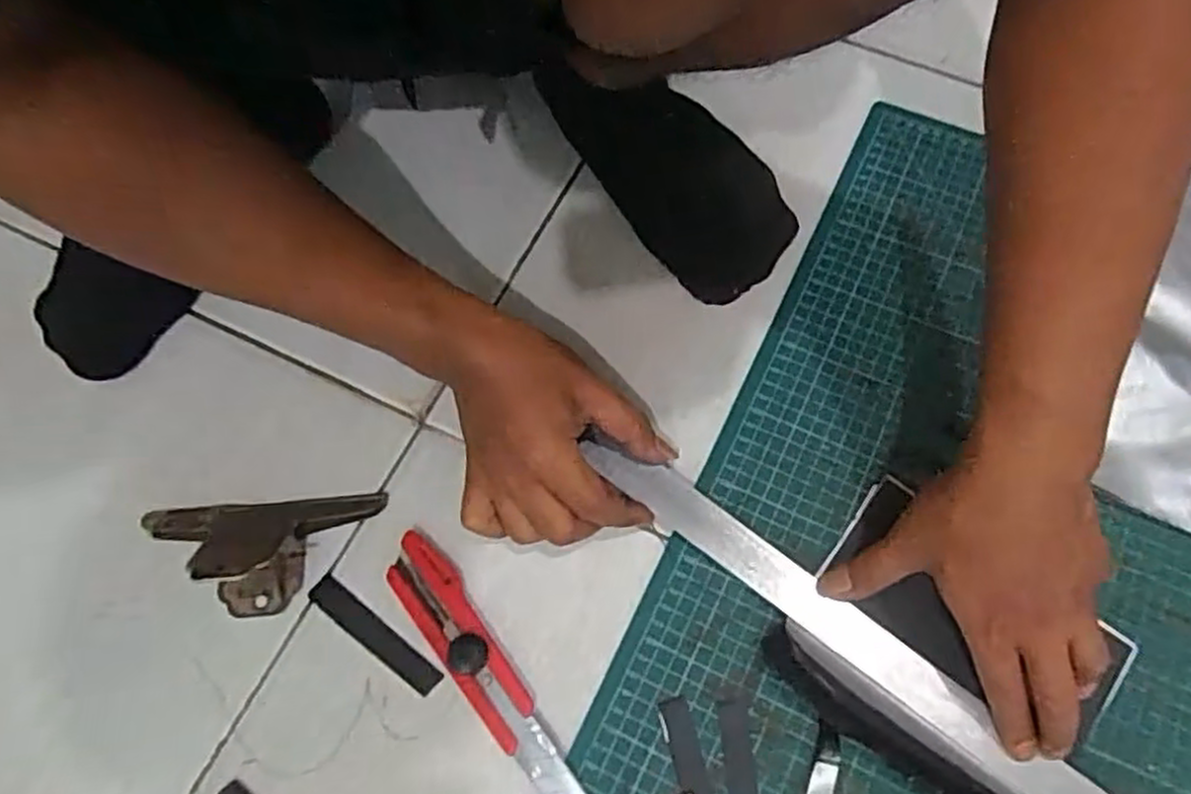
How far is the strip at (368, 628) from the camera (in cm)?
43.5
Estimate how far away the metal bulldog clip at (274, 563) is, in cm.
43.3
